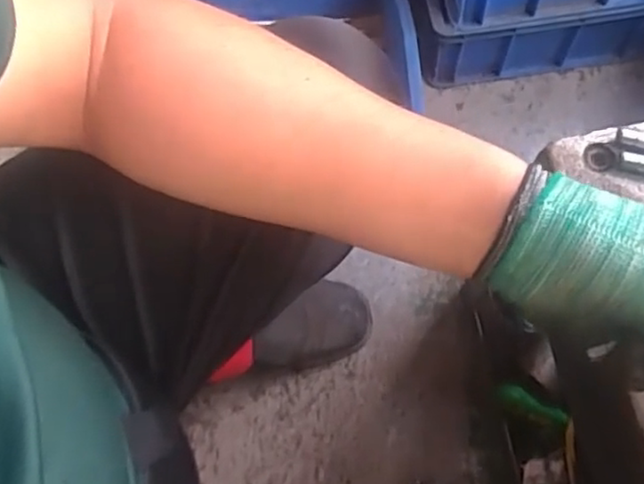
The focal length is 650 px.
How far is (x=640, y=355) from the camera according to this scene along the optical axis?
0.29m

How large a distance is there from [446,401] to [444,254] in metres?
0.52

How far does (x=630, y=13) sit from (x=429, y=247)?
0.64 m

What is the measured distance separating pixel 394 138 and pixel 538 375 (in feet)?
1.67

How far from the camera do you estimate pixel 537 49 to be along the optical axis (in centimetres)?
84.5

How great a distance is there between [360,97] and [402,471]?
56.8 cm

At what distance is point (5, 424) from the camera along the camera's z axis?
1.026 feet

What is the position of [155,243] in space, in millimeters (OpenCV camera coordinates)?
(-103, -2, 427)

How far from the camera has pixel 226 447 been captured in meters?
0.81

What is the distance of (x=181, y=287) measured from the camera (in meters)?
0.45

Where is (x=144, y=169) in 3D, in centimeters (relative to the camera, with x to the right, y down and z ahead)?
(-9.5, -4.2, 36.6)

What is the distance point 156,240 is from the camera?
42.7 cm

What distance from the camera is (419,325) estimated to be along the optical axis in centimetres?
82.8

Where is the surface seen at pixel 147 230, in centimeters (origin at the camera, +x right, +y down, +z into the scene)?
(-10.8, -0.9, 42.5)

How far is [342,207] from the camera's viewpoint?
0.33 m

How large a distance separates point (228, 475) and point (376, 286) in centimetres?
27.8

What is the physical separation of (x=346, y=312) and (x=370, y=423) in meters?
0.13

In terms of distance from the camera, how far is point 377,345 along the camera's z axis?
2.718 feet
